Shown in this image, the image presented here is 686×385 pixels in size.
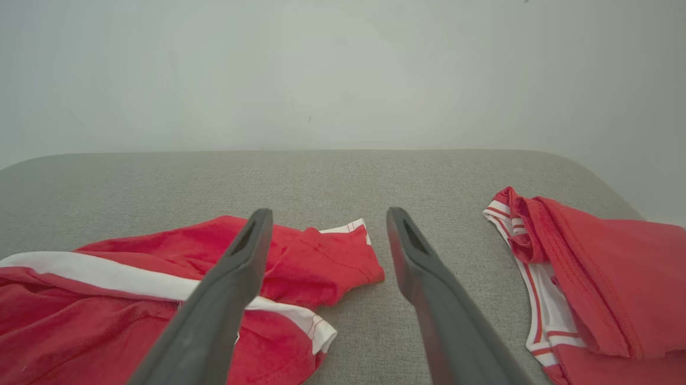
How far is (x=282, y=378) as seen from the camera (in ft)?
0.612

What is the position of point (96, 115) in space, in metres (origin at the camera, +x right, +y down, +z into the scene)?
(-0.562, -0.176, 0.626)

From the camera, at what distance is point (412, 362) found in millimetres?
200

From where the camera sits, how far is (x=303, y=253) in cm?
21.6

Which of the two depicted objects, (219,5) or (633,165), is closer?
(219,5)

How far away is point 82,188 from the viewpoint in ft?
1.258

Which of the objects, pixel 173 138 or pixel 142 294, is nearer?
pixel 142 294

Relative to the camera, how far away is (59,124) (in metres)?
0.647

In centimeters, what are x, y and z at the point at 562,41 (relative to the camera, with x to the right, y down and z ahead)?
(36.9, -25.5, 46.9)

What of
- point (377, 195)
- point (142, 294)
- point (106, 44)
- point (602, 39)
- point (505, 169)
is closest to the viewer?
point (142, 294)

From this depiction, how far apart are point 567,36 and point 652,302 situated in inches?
18.37

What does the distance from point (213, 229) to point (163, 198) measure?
0.131 metres

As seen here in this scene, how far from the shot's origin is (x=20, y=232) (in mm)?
314

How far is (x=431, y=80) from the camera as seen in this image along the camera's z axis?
1.734 ft

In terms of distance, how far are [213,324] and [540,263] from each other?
0.268 meters

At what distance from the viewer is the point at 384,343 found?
0.688 feet

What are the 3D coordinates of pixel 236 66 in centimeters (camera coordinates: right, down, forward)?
(-20.6, -24.3, 54.3)

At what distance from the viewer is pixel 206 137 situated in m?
0.638

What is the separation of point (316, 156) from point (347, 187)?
10.8 cm

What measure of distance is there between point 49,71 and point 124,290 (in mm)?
687

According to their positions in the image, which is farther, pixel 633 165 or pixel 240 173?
pixel 633 165

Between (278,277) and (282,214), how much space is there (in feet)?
0.378

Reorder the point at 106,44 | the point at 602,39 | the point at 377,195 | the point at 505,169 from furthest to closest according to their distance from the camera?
the point at 106,44, the point at 602,39, the point at 505,169, the point at 377,195
